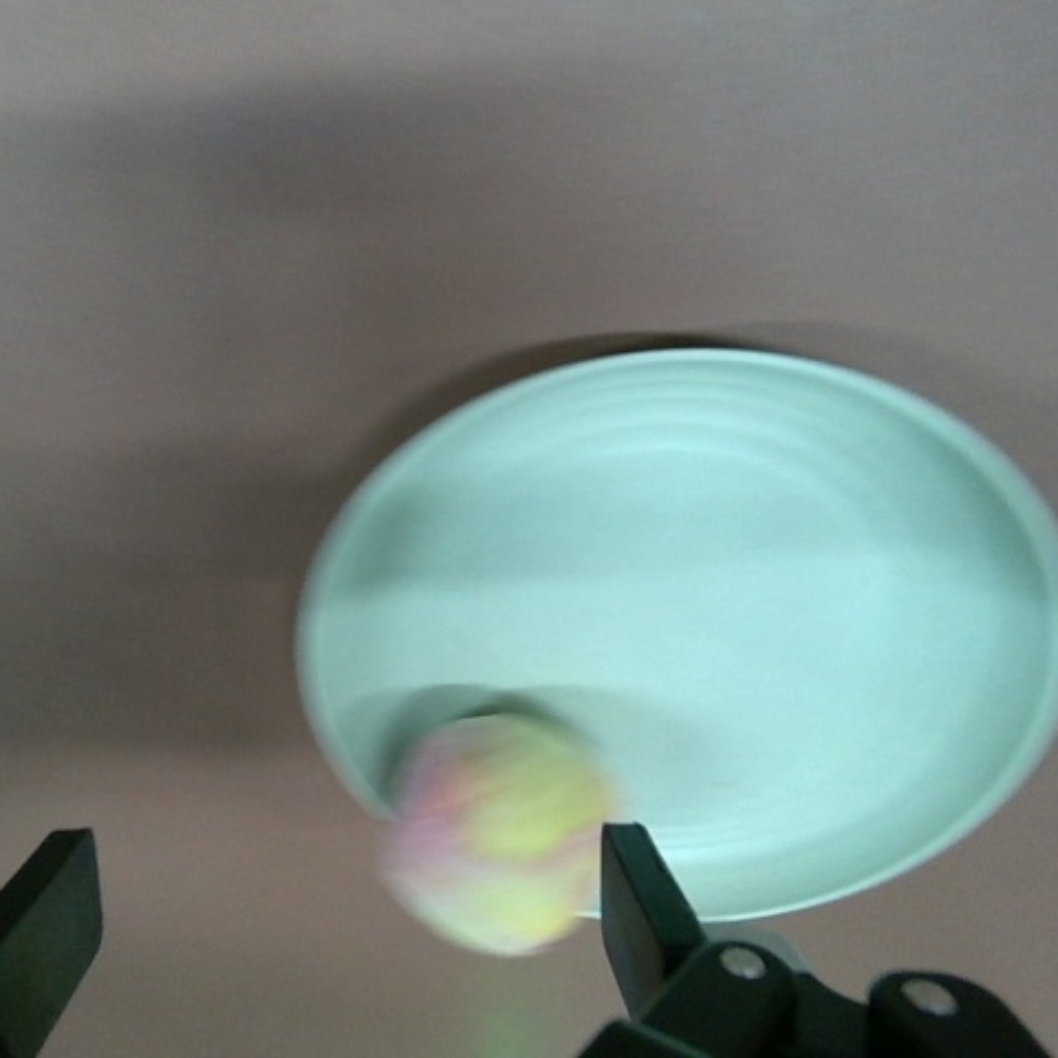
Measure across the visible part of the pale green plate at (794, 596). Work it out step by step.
Physical size ≈ 22.0 cm
Edges: (347, 506), (1054, 733)
Size in pixels = √((1054 - 347)² + (733 - 506)²) = 743 px
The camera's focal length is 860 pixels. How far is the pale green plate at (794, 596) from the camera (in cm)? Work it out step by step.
Depth = focal length × physical size / size in pixels = 860 × 22.0 / 743 = 25.5 cm
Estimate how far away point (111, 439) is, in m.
0.282
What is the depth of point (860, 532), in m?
0.249
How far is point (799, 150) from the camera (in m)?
0.208
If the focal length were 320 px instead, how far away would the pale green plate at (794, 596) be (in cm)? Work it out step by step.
Depth = focal length × physical size / size in pixels = 320 × 22.0 / 743 = 9.5 cm
